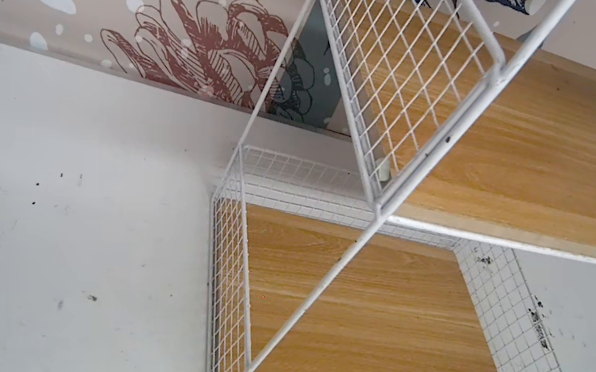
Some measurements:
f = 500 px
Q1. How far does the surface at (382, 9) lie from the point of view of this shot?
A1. 12.9 inches

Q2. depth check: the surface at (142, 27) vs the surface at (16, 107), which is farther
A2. the surface at (142, 27)

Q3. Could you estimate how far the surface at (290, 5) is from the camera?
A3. 22.3 inches

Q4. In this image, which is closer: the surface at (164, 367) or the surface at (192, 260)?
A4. the surface at (164, 367)

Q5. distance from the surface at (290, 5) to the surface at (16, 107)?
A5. 12.0 inches

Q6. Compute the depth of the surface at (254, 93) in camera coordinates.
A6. 25.1 inches

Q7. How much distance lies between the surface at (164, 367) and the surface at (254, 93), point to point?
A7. 14.1 inches

